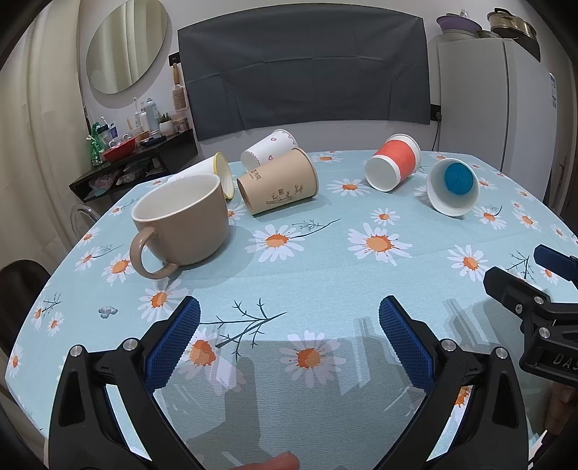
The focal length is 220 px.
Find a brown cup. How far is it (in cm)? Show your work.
Position in the image: (285, 180)
Edge pixels: (243, 199), (314, 167)
Size in pixels = √((314 − 243)² + (199 − 167)²) = 78 px
True size ≈ 9.3 cm
Depth = focal length × true size ÷ size in pixels = 220 × 9.3 ÷ 78 = 26.2 cm
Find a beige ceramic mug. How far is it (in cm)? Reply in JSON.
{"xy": [181, 219], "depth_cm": 16.8}
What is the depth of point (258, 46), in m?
0.69
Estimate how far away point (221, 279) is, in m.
0.19
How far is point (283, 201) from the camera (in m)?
0.27
